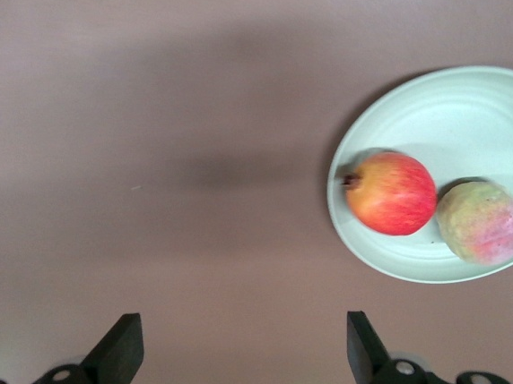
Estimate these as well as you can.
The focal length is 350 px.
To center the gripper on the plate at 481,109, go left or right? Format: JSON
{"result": "right"}
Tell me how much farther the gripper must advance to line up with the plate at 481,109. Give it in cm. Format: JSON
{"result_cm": 16.1}
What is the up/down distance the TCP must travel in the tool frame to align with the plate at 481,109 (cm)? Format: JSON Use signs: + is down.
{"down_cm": -11.7}
